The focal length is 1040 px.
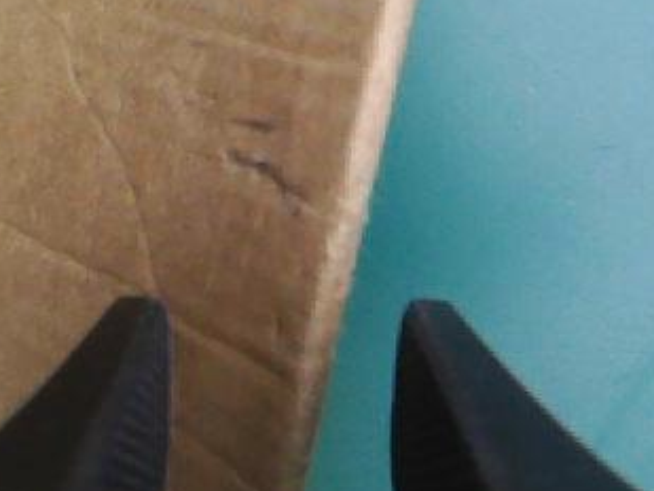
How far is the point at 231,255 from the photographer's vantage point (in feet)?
0.416

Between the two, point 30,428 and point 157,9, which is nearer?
point 30,428

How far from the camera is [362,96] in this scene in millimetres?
114

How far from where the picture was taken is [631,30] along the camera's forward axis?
22.6 cm

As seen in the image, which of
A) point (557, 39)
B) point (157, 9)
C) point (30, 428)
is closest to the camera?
point (30, 428)

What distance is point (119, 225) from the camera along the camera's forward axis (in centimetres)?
14.1

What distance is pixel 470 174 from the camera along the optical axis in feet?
0.760

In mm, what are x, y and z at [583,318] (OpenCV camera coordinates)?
(55, 15, 235)

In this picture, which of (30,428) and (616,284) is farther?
(616,284)

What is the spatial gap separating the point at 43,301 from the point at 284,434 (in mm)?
49

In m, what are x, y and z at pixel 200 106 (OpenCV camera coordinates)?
(-0.016, -0.017, 0.131)

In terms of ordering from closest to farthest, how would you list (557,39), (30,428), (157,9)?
(30,428), (157,9), (557,39)

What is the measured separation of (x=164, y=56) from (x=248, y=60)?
1.6 cm

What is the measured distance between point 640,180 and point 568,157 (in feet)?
0.052

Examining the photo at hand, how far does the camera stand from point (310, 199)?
119mm

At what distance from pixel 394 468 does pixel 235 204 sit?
35 mm

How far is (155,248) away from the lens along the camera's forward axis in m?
0.136

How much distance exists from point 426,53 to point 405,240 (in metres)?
0.041

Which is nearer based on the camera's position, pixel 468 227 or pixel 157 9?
pixel 157 9

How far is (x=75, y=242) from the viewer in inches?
5.80

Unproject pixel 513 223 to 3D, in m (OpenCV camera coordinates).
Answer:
(0.041, -0.005, 0.233)

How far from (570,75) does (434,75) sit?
0.029 metres

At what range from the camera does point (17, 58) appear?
158 mm
